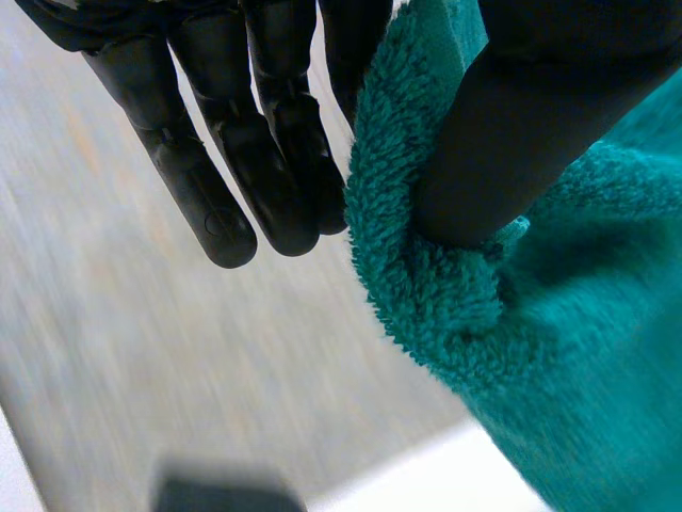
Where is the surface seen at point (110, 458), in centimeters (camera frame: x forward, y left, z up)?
(54.5, 30.4, -26.1)

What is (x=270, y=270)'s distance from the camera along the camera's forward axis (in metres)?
0.58

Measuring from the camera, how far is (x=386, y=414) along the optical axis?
57.7 centimetres

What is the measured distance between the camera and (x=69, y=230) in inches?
22.41

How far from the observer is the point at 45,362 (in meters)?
0.55

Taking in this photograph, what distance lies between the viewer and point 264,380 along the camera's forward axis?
0.57 metres

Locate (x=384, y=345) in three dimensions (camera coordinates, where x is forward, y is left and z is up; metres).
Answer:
(0.585, -0.059, -0.119)

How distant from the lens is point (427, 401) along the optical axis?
0.58 meters

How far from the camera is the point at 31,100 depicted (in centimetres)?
58.2

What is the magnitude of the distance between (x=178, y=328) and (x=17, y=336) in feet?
0.69

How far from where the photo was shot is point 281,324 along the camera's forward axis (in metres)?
0.58

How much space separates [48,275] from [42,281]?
11 mm

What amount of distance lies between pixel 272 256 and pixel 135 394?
25.8 cm

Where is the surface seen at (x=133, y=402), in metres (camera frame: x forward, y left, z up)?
(0.553, 0.278, -0.191)

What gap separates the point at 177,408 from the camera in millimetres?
557

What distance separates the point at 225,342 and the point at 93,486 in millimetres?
248

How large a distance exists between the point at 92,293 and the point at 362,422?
0.41m

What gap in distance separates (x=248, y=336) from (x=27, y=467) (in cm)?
32.2
